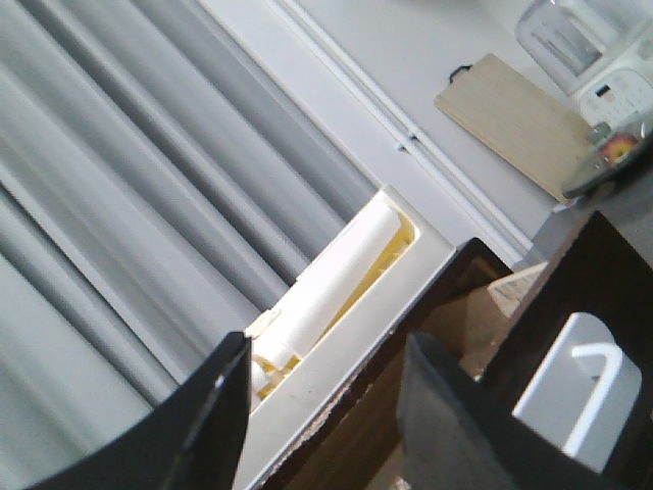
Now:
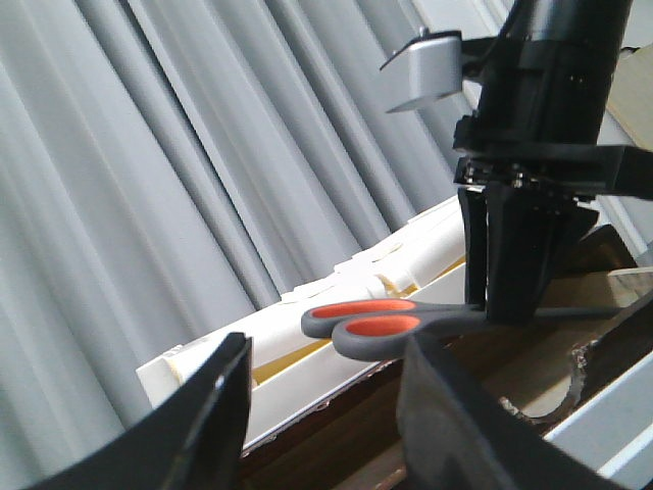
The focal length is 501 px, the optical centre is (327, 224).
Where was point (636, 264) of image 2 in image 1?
[511, 271]
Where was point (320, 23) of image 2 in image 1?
[171, 99]
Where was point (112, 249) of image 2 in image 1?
out of view
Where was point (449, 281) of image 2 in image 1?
[332, 341]
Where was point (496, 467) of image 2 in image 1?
on the gripper
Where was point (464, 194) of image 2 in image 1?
moved
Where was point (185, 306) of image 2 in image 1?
[78, 437]
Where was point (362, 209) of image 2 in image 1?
[257, 274]
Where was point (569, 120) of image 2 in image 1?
moved
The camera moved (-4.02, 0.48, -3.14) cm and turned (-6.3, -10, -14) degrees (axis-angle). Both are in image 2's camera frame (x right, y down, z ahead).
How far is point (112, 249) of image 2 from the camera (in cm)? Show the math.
Same point in image 1: out of view, so can't triangulate
Estimated depth ≈ 81.7 cm
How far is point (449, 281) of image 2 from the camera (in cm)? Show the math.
Same point in image 1: (332, 341)
Lens distortion: small
With the camera's turn undone = (332, 341) rotated by (6.3, 10, 14) degrees = (397, 294)
Disparity in x = 397 - 449 = -52 px
Pixels from centre = 397 - 327 = 70 px
Depth = (focal length · move right - pixels from centre · move ahead) / disparity = (501 · (-4.02) - 70 · (-3.14)) / (-52) = (-2014.02 - (-219.8)) / (-52) = -1794.22 / (-52) = 34.5 cm
